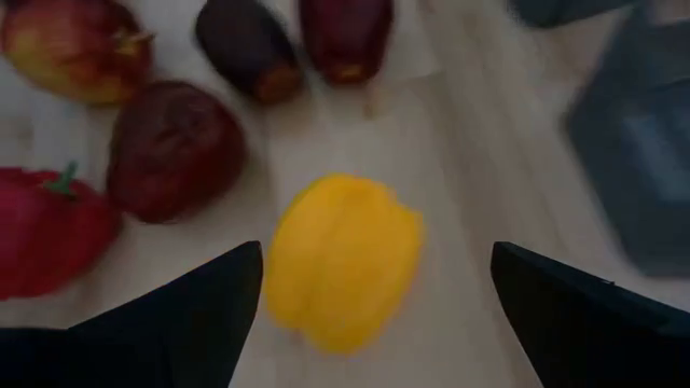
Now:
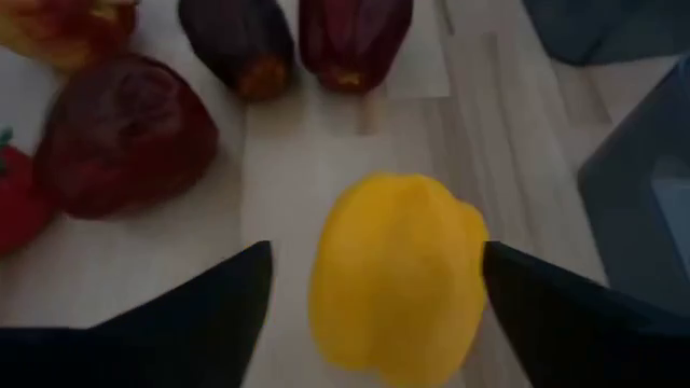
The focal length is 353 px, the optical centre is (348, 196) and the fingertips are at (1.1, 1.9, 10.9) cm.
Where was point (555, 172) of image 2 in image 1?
[541, 126]
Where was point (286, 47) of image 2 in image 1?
[291, 52]
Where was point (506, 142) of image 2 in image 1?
[494, 106]
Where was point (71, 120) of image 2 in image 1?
[133, 143]
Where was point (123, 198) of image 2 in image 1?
[182, 202]
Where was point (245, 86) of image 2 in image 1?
[261, 93]
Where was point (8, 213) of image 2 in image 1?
[86, 230]
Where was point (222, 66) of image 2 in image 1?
[241, 79]
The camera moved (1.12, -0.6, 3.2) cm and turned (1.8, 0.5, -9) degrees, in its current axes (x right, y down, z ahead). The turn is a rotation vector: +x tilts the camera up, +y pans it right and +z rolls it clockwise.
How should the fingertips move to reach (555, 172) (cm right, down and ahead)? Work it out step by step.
In image 1: (541, 126)
Lens distortion: small
With the camera's turn undone = (541, 126) rotated by (-1.8, -0.5, 9) degrees = (544, 168)
Disparity in x = 544 - 555 = -11 px
Pixels from centre = 544 - 348 = 196 px
Depth = (focal length × move right - pixels from centre × move ahead) / disparity = (353 × 1.12 - 196 × 3.2) / (-11) = (395.36 - 627.2) / (-11) = -231.84 / (-11) = 21.1 cm
Right of the camera ≈ 12.6 cm
Down from the camera ≈ -1.4 cm
From the fingertips = (right, down, depth) - fingertips = (12.6, -1.4, 21.1) - (1.1, 1.9, 10.9) = (11.5, -3.3, 10.2) cm
Is that point where the fingertips would close? no
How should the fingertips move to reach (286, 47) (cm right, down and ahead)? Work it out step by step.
In image 1: (291, 52)
Lens distortion: small
With the camera's turn undone = (291, 52) rotated by (-1.8, -0.5, 9) degrees = (311, 57)
Disparity in x = 311 - 286 = 25 px
Pixels from centre = 311 - 348 = -37 px
Depth = (focal length × move right - pixels from centre × move ahead) / disparity = (353 × 1.12 - (-37) × 3.2) / 25 = (395.36 - (-118.4)) / 25 = 513.76 / 25 = 20.6 cm
Right of the camera = (x - centre x) × depth / focal length = (286 - 348) × 20.6 / 353 = -3.6 cm
Down from the camera = (y - centre y) × depth / focal length = (47 - 196) × 20.6 / 353 = -8.7 cm
From the fingertips = (right, down, depth) - fingertips = (-3.6, -8.7, 20.6) - (1.1, 1.9, 10.9) = (-4.7, -10.6, 9.7) cm
Is that point where the fingertips would close? no
